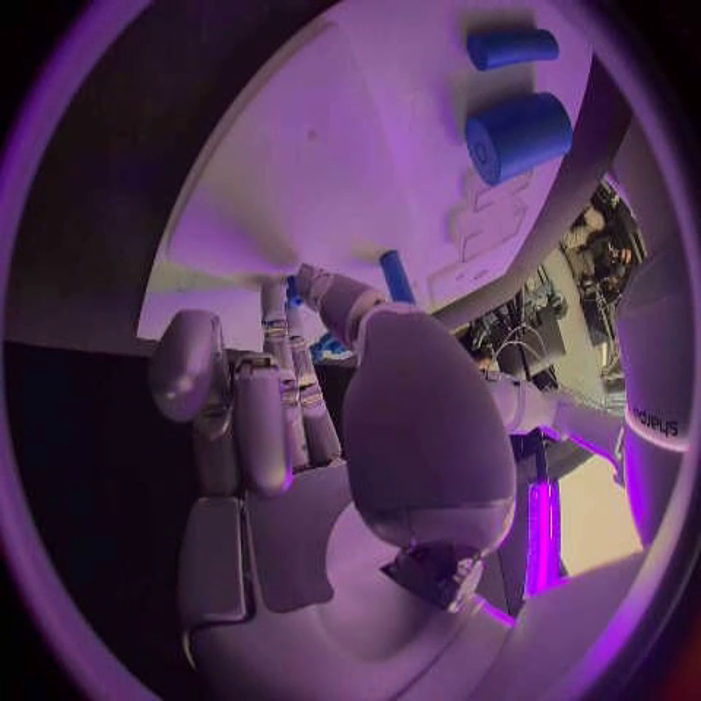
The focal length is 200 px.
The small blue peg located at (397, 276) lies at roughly 134 millimetres from the camera.
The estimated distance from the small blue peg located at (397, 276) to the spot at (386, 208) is 40 millimetres.
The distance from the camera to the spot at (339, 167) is 81 millimetres.
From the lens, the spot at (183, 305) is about 122 millimetres away.
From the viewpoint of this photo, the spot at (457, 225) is 145 millimetres away.
